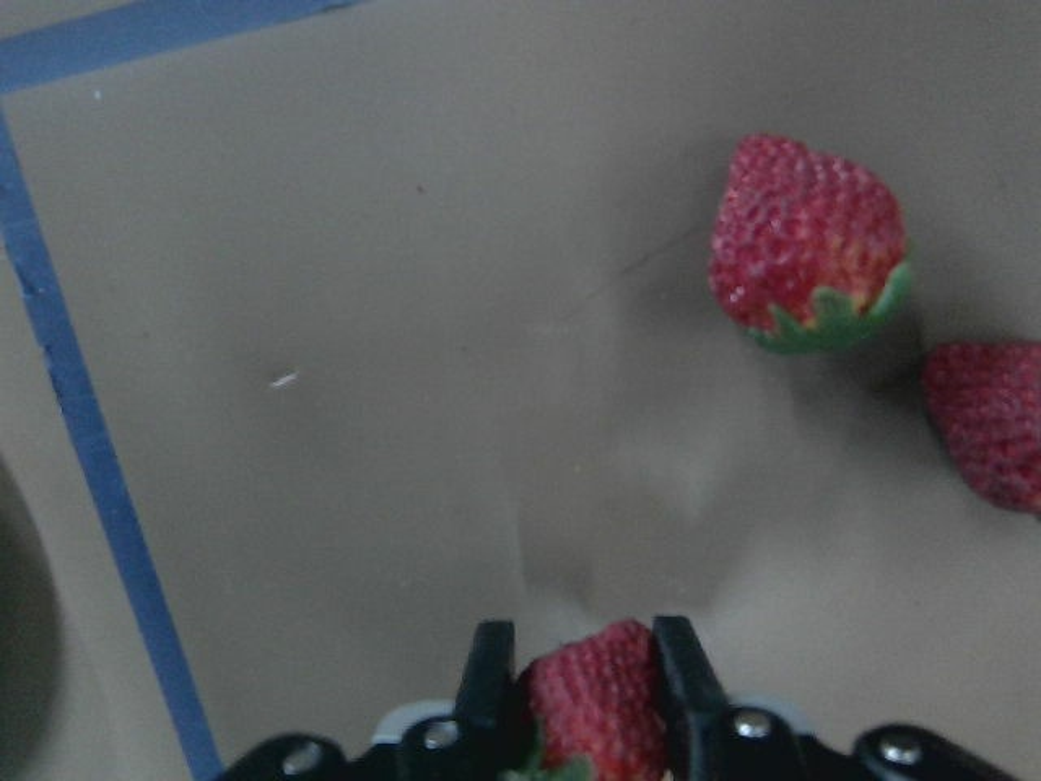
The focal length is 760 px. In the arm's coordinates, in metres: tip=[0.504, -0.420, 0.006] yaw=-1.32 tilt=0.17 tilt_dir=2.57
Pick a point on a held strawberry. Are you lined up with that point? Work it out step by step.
Held strawberry: at (601, 729)
Where the gripper would land: (580, 665)
Offset right in the picture ≈ 0.004 m
Offset up in the picture ≈ 0.005 m, after correcting for the viewing angle (in raw pixels, the point is below the landing spot)
Picture right, in the arm's axes = (cos(yaw), sin(yaw)) = (cos(-1.32), sin(-1.32)) = (0.248, -0.969)
Picture up, in the arm's axes = (-sin(yaw), cos(yaw)) = (0.969, 0.248)
Move = offset right · picture right + offset up · picture up = 0.004 · (0.248, -0.969) + 0.005 · (0.969, 0.248) = (0.006, -0.003) m
Goal = tip + move = (0.504, -0.420) + (0.006, -0.003) = (0.510, -0.423) m
Length of the move = √(0.006² + (-0.003)²) = 0.007 m
Lined up (within 0.02 m)? 0.007 < 0.02, so yes
